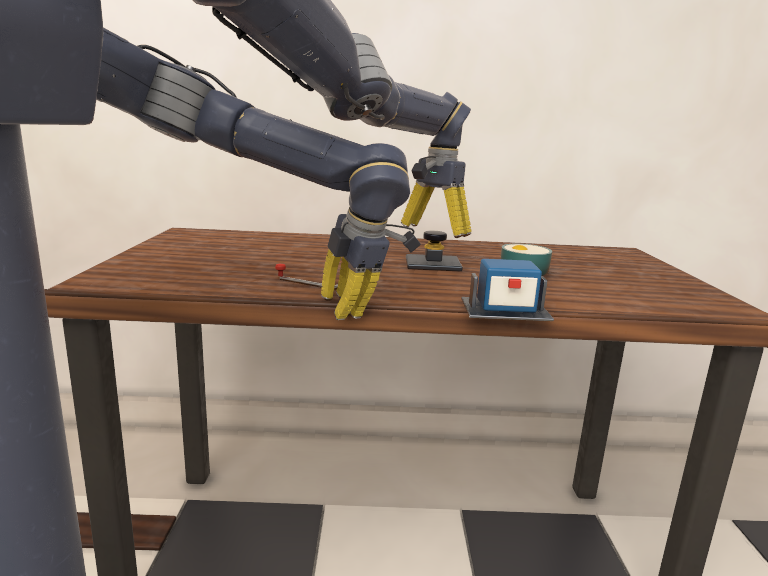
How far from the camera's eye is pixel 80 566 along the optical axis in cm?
66.9

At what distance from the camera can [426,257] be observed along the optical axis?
118.9 cm

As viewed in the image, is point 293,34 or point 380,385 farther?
point 380,385

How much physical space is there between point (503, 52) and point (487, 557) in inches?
56.01

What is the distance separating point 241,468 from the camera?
5.673ft

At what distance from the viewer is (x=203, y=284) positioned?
0.99m

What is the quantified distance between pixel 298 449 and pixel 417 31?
1.39m

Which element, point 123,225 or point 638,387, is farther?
point 638,387

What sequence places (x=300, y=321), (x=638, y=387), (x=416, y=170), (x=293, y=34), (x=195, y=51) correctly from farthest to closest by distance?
(x=638, y=387)
(x=195, y=51)
(x=416, y=170)
(x=300, y=321)
(x=293, y=34)

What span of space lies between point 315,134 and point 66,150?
1279 millimetres

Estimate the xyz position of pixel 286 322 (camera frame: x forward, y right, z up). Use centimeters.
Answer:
(93.0, -16.8, -6.0)

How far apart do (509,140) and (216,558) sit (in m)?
1.44

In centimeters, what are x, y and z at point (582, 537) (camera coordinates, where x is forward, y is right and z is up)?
(149.2, 55.0, -69.1)

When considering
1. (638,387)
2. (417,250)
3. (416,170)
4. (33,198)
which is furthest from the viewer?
(638,387)

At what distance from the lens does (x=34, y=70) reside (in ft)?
1.50

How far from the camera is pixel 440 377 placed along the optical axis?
192.0 cm

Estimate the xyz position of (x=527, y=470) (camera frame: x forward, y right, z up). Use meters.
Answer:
(1.787, 0.476, -0.605)

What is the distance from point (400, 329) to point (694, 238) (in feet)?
4.33

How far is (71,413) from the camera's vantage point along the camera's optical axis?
75.44 inches

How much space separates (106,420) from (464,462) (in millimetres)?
1176

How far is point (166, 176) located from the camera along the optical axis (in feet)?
5.62

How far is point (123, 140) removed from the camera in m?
1.68

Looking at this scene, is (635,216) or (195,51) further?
(635,216)
